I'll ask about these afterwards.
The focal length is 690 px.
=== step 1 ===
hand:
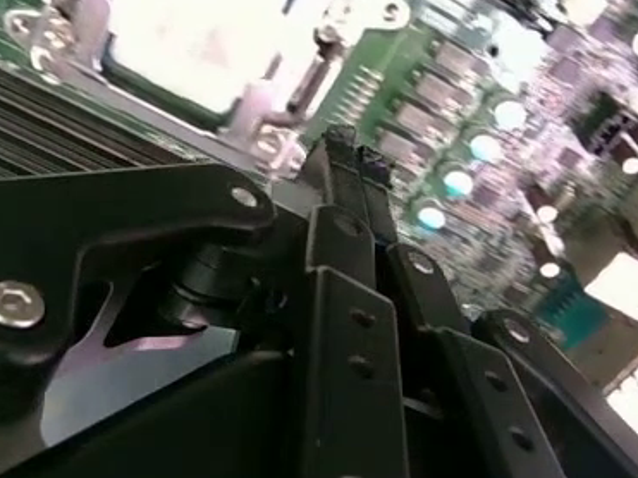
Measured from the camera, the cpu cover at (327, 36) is 19.5 centimetres away.
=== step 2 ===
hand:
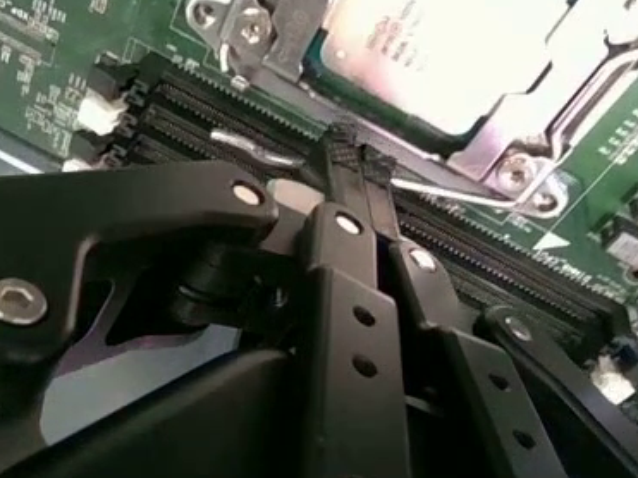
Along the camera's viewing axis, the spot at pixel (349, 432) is 7.1 centimetres out.
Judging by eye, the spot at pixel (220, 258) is 10.6 centimetres from the camera.
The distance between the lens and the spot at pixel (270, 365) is 8.6 centimetres.
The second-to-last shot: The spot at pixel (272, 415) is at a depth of 7.9 centimetres.
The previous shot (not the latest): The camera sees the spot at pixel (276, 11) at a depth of 18.7 centimetres.
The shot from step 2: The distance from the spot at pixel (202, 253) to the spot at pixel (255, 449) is 4.0 centimetres.
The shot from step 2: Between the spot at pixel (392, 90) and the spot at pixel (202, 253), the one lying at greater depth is the spot at pixel (392, 90).
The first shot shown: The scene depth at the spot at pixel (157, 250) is 9.7 centimetres.
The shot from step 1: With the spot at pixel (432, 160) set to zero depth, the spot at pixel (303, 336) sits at -13.2 centimetres.
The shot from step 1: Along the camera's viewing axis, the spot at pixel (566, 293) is 23.9 centimetres out.
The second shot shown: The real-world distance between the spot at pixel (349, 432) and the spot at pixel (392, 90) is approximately 9.8 centimetres.
